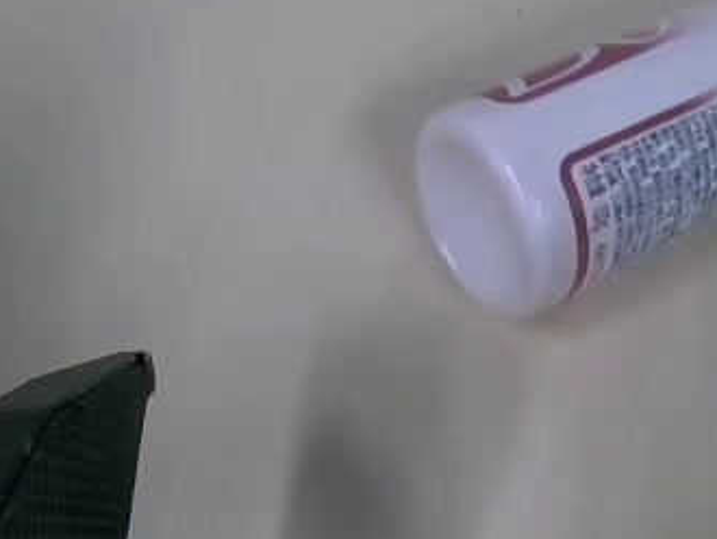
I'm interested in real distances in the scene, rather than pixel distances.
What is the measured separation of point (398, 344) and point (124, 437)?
0.075m

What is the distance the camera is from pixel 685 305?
0.558 feet

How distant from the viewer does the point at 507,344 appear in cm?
16.1

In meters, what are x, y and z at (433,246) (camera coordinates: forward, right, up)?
(0.172, 0.015, 0.004)

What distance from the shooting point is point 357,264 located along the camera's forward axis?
0.549ft

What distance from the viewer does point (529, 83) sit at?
152 mm

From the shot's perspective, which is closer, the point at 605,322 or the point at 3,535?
the point at 3,535

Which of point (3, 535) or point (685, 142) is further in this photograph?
point (685, 142)

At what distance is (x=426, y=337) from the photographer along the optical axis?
160 mm

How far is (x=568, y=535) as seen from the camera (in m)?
0.139

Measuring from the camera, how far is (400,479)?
14.3 centimetres

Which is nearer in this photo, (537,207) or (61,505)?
(61,505)

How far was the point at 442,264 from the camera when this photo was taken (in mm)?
170

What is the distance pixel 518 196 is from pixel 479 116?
0.017 meters

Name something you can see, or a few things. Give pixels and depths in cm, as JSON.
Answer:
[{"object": "tube", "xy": [705, 127], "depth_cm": 15.0}]

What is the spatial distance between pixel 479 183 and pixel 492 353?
0.108 ft

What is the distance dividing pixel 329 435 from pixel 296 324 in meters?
0.023

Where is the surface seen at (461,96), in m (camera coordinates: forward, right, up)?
(0.192, 0.023, 0.038)
